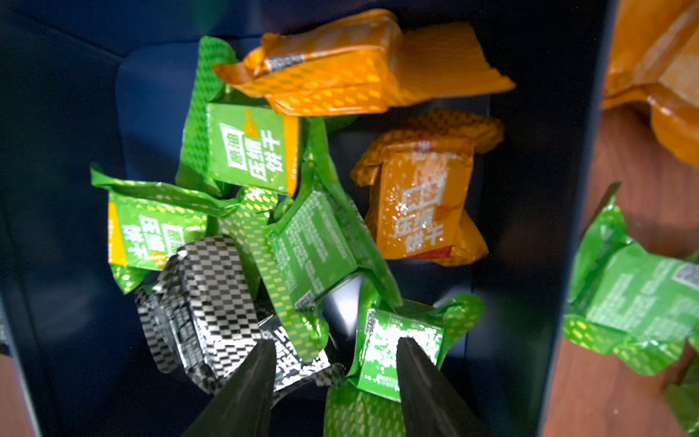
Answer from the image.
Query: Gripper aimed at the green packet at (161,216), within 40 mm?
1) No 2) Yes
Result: 1) No
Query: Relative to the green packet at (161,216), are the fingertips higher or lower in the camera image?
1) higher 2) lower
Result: 2) lower
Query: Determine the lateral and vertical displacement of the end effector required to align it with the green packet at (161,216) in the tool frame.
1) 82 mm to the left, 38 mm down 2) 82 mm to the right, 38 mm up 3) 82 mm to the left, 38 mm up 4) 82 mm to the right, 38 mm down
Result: 3) 82 mm to the left, 38 mm up
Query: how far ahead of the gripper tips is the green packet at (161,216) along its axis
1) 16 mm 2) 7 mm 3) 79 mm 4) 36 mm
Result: 4) 36 mm
